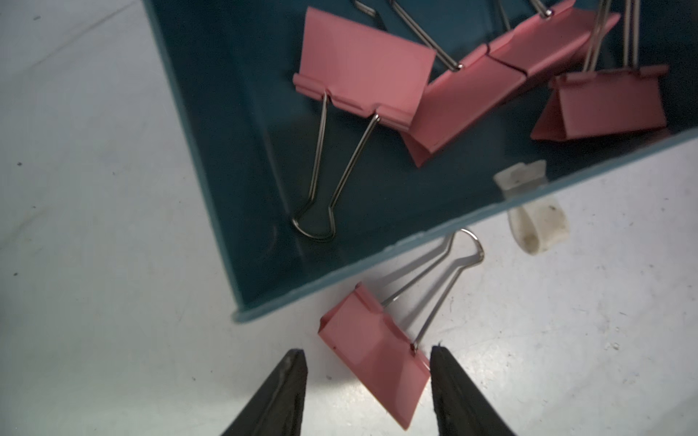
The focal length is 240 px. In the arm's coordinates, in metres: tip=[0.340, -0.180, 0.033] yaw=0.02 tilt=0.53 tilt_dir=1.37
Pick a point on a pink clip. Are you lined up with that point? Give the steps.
Pink clip: pixel (362, 339)
Where the gripper would land: (360, 357)
Error right in the image ~ 0.001 m
Error up in the image ~ 0.006 m
Image right, in the arm's axes = (cos(yaw), sin(yaw)) = (cos(0.02), sin(0.02)) = (1.000, 0.020)
Image up, in the arm's axes = (-sin(yaw), cos(yaw)) = (-0.020, 1.000)
Move = error right * image right + error up * image up = 0.001 * (1.000, 0.020) + 0.006 * (-0.020, 1.000) = (0.001, 0.006) m
New position = tip + move = (0.340, -0.180) + (0.001, 0.006) = (0.341, -0.174) m
Distance to move = sqrt(0.001**2 + 0.006**2) = 0.006 m
Lined up (within 0.02 m)? 0.006 < 0.02, so yes
